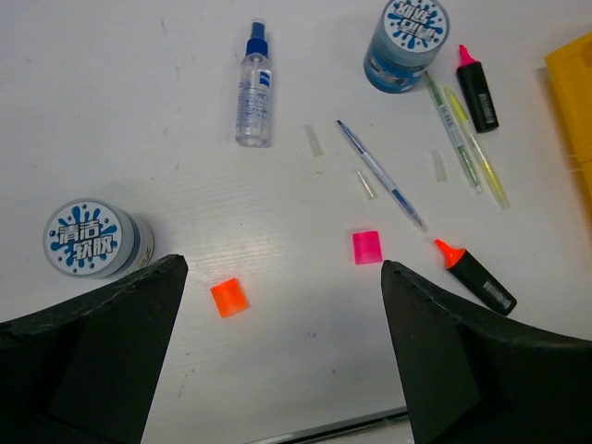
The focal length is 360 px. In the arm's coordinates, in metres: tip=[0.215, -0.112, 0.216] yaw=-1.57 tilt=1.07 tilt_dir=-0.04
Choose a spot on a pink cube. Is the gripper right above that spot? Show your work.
Pink cube: pixel (367, 247)
Where the gripper would land: (274, 282)
Error right in the image ~ 0.091 m
Error up in the image ~ 0.034 m
Image right, in the arm's axes = (cos(yaw), sin(yaw)) = (cos(-1.57), sin(-1.57)) = (0.001, -1.000)
Image up, in the arm's axes = (-sin(yaw), cos(yaw)) = (1.000, 0.001)
Move = error right * image right + error up * image up = 0.091 * (0.001, -1.000) + 0.034 * (1.000, 0.001) = (0.034, -0.091) m
New position = tip + move = (0.215, -0.112) + (0.034, -0.091) = (0.249, -0.203) m
Distance to move = sqrt(0.034**2 + (-0.091)**2) = 0.097 m
Lined up (within 0.02 m)? 0.097 >= 0.02, so no
